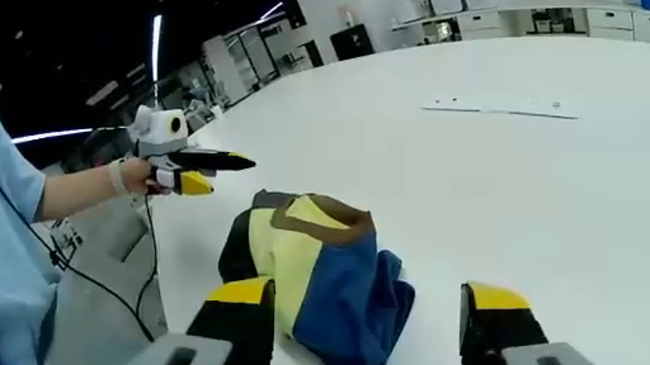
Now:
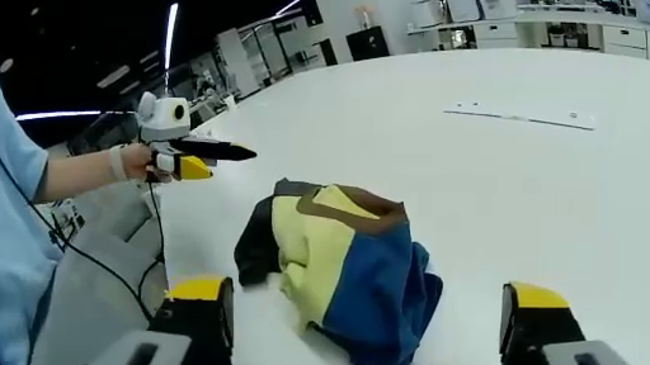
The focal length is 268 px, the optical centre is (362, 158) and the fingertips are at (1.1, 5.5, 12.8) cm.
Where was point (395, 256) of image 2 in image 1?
[361, 267]
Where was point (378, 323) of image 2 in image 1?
[345, 335]
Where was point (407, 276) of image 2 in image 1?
[371, 287]
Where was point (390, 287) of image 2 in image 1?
[354, 298]
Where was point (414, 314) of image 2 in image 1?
[384, 325]
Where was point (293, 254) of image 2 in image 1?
[263, 269]
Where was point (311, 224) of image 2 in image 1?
[278, 239]
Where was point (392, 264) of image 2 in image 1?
[358, 275]
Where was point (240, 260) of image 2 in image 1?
[224, 274]
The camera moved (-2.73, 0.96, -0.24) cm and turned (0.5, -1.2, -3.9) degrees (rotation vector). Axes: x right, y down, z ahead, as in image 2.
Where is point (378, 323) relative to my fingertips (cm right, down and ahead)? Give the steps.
Same point in image 1: (345, 335)
Lens distortion: too large to triangulate
Depth ≈ 15.5 cm
Right of the camera ≈ 1.1 cm
Down from the camera ≈ 11.1 cm
From the fingertips = (right, down, depth) - fingertips = (1.1, 11.1, 15.5) - (1.1, 5.5, 12.8) = (0.0, 5.6, 2.7) cm
Is that point where the fingertips would close? no
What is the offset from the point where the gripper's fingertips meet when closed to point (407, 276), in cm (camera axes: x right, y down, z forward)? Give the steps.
Same point in image 1: (371, 287)
Lens distortion: too large to triangulate
Depth ≈ 17.3 cm
Right of the camera ≈ 3.2 cm
Down from the camera ≈ 8.3 cm
From the fingertips = (right, down, depth) - fingertips = (3.2, 8.3, 17.3) - (1.1, 5.5, 12.8) = (2.1, 2.8, 4.5) cm
Is that point where the fingertips would close? no
